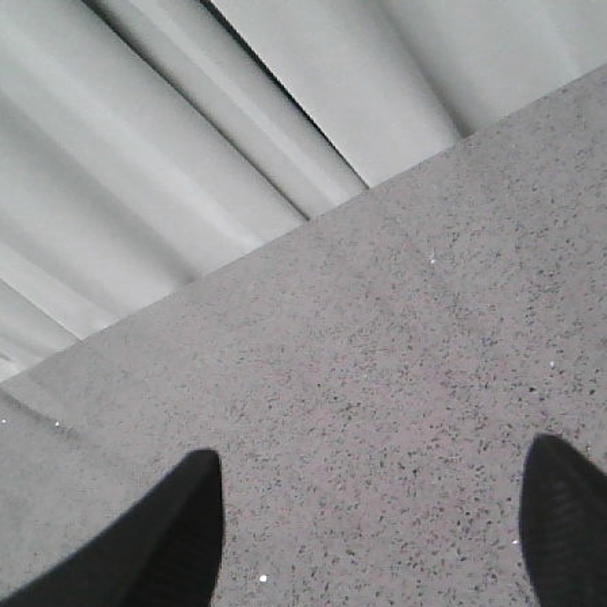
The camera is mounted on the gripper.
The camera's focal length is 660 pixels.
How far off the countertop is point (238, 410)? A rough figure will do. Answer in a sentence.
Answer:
It's 0 centimetres up.
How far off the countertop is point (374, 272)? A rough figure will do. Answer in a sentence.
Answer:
Its height is 0 centimetres.
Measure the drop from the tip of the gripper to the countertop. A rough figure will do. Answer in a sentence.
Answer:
The tips are 16 centimetres up.
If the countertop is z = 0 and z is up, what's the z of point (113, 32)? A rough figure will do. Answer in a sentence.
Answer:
Its height is 22 centimetres.
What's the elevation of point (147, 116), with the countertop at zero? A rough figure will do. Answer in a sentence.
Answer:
It's 16 centimetres up.
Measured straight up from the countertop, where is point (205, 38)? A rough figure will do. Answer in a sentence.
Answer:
It's 18 centimetres up.
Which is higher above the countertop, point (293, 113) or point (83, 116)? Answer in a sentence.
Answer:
It's point (83, 116).
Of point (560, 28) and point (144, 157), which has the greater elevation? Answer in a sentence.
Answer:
It's point (144, 157).
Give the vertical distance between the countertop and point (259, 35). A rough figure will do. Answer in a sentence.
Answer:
Its height is 16 centimetres.
